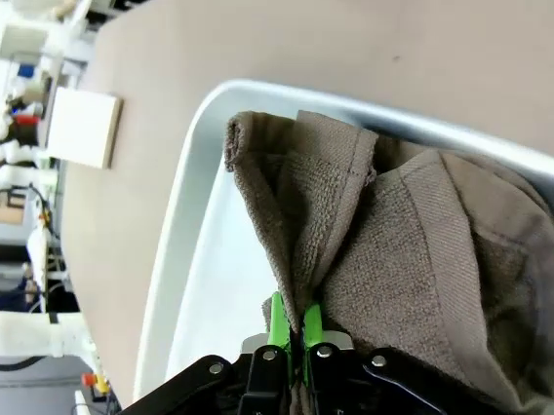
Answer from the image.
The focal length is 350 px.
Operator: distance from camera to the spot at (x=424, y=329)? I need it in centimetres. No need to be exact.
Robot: 10 cm
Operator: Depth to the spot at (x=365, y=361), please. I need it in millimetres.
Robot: 90 mm
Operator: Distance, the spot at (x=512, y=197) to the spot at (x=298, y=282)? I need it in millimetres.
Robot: 77 mm
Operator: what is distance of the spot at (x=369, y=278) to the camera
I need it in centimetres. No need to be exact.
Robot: 12 cm
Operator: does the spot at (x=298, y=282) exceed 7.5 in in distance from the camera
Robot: nope
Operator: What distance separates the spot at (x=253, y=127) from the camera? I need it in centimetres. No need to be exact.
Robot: 13 cm
